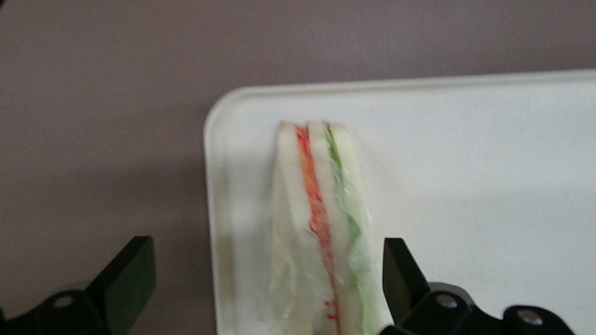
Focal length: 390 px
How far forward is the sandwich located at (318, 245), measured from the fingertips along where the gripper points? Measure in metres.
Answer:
0.030 metres in the pointing direction.
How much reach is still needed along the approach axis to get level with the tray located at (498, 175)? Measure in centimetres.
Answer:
Close to 11.4 centimetres.
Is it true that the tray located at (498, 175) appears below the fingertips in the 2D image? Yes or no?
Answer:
No.
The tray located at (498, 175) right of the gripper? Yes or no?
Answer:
yes
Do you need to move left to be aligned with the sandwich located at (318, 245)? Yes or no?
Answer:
no
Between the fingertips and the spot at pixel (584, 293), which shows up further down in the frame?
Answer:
The spot at pixel (584, 293) is further down in the frame.
